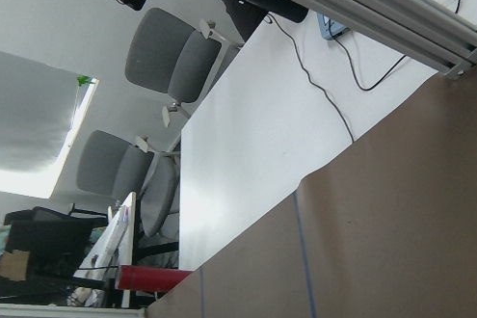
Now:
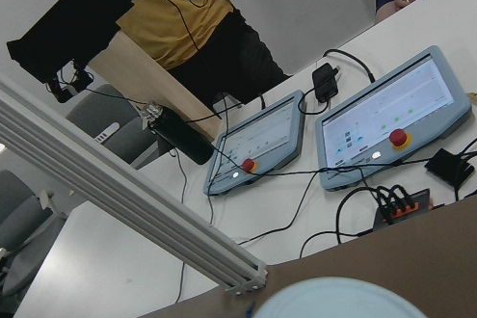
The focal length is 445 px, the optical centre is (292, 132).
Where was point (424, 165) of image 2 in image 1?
out of view
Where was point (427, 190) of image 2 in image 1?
out of view
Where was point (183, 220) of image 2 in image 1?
out of view
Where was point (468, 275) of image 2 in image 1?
out of view
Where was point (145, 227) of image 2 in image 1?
[354, 12]
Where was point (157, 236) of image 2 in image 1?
[368, 21]
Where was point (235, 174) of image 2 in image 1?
hidden
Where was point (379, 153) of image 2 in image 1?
out of view
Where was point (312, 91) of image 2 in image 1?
out of view
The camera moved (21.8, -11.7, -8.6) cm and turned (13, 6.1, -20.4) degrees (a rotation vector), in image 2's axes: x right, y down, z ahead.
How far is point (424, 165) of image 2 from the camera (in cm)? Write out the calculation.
Match in image 1: out of view, so can't triangulate
Depth ≈ 73.3 cm
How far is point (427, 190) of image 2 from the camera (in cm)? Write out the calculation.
Match in image 1: out of view, so can't triangulate
Depth ≈ 67.7 cm
